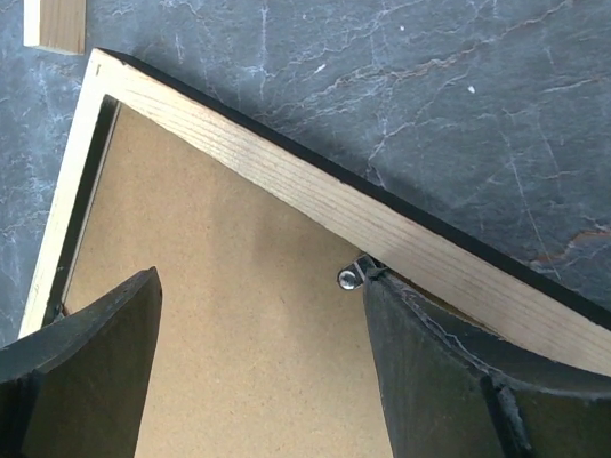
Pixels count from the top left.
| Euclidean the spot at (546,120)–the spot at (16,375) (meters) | 0.138 |
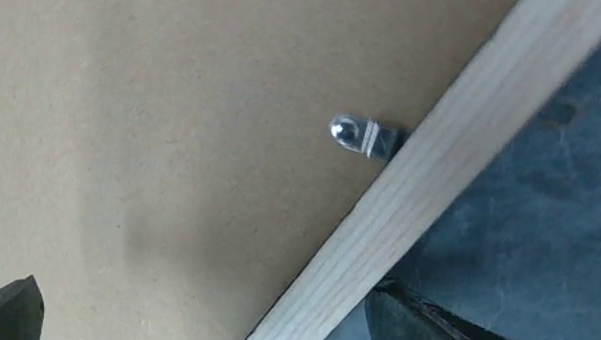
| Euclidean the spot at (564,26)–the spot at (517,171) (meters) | 0.032 |
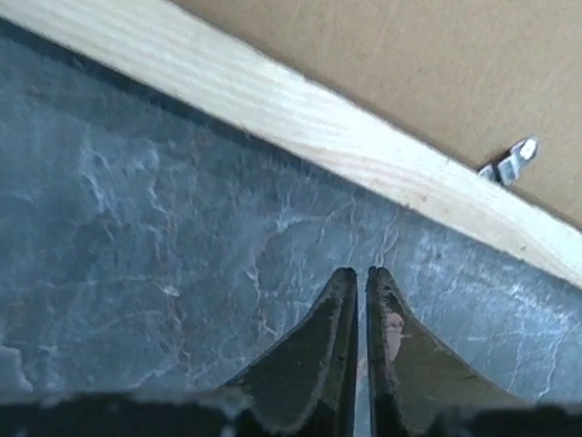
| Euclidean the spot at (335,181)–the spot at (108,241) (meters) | 0.057 |
